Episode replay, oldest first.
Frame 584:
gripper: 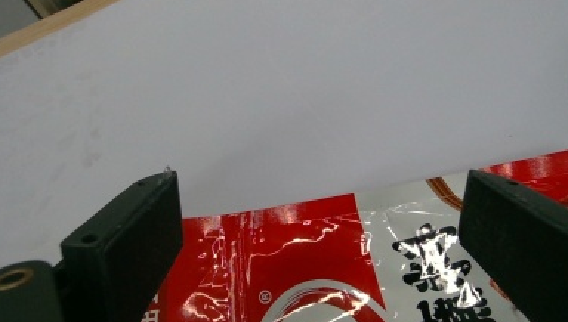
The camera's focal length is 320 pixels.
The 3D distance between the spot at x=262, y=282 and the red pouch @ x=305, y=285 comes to 0.7in.
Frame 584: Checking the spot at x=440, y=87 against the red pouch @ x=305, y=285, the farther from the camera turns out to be the spot at x=440, y=87.
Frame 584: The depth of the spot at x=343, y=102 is 8.0in.
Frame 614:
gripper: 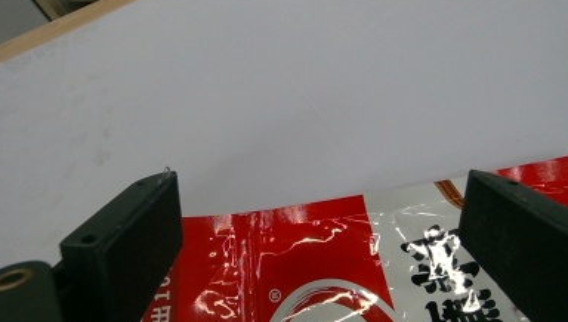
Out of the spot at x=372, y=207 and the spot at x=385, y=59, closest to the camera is the spot at x=372, y=207.
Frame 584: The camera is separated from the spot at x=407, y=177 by 6.6in.
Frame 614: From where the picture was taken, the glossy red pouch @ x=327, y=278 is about 5.5in away.
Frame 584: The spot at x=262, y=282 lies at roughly 5.4in from the camera.
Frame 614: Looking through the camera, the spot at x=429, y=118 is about 7.5in away.
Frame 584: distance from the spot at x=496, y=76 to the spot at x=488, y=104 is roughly 1.0in
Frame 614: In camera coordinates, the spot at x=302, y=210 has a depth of 6.1in.
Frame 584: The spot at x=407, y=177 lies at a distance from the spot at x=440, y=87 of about 2.8in.
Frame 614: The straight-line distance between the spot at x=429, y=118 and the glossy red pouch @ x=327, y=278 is 4.5in.
